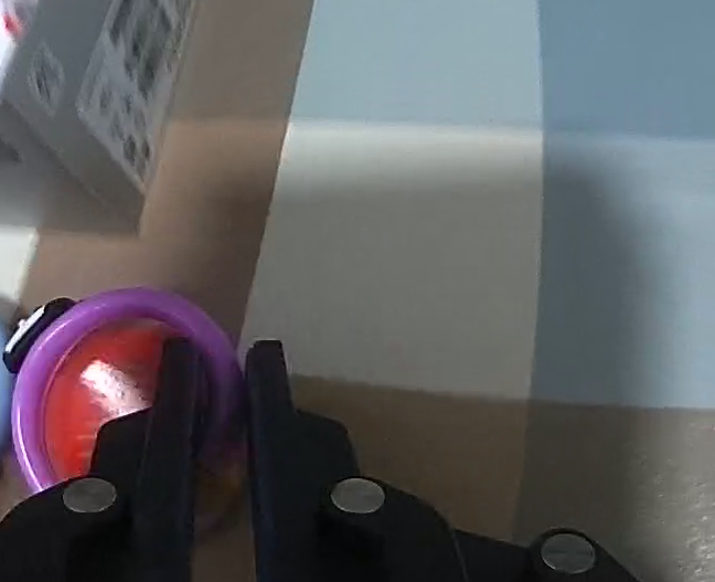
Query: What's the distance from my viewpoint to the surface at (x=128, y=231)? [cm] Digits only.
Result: 16
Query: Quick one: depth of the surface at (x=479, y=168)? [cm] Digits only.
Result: 15
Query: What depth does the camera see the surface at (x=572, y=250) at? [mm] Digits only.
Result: 145
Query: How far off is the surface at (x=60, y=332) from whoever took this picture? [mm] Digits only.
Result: 123
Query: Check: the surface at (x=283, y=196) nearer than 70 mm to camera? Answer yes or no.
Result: no
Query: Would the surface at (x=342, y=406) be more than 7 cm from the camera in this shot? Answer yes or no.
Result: yes
